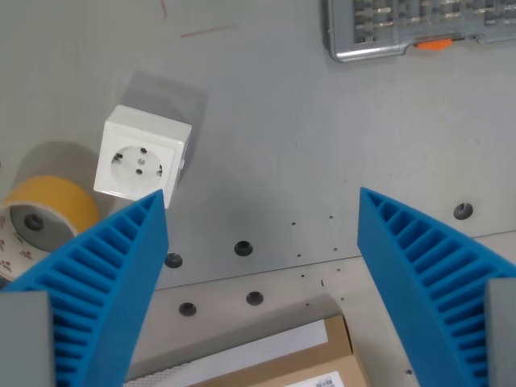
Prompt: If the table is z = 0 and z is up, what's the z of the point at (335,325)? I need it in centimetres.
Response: ~1.9 cm

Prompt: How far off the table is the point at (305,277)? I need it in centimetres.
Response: ~0.0 cm

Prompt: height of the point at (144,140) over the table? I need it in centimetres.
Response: ~4.8 cm

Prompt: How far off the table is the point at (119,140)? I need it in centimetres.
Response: ~4.8 cm

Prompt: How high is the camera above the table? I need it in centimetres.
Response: ~40.8 cm

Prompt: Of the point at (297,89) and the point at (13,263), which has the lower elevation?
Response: the point at (297,89)

